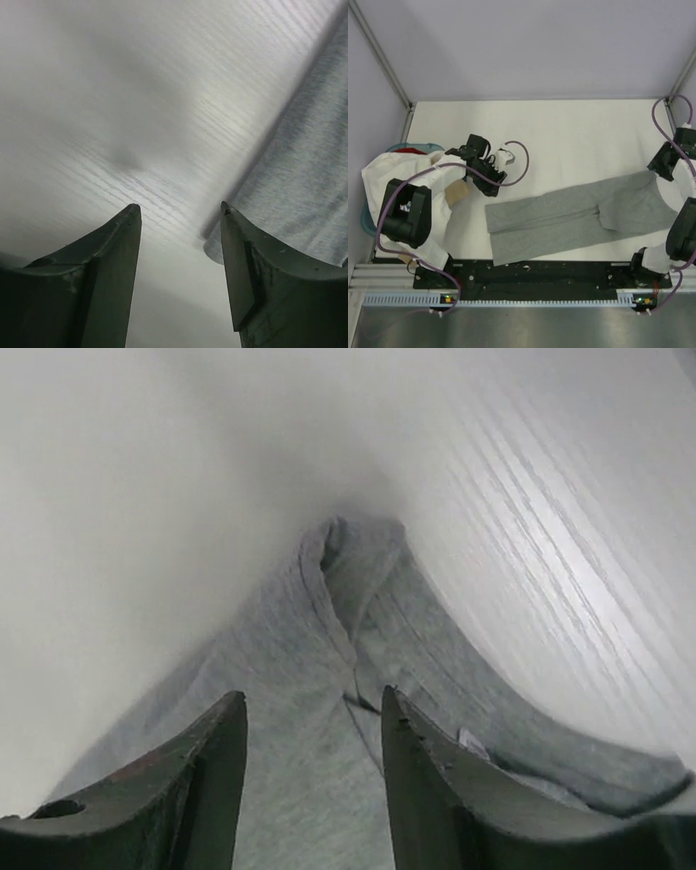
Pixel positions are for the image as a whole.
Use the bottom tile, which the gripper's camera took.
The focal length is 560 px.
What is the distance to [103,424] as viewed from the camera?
0.22m

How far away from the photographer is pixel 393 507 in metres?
0.21

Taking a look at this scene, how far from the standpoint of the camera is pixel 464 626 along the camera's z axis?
0.22 metres

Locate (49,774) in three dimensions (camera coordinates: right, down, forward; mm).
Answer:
(-146, 81, 262)

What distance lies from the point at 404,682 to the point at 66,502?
161mm

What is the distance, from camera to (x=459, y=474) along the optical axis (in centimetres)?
21.0

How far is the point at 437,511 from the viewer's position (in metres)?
0.21

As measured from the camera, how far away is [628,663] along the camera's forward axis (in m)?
0.22

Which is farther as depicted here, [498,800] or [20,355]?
[20,355]

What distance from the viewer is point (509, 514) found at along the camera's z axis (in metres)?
0.21

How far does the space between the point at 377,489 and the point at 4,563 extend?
167 mm

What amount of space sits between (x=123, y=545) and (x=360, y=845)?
0.550 feet

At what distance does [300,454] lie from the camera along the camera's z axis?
21.5cm

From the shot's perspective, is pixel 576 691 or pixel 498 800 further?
pixel 576 691

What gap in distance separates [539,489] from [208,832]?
0.560 ft

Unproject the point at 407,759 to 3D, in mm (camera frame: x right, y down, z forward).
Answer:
(11, 27, 100)

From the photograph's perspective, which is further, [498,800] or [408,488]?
[408,488]

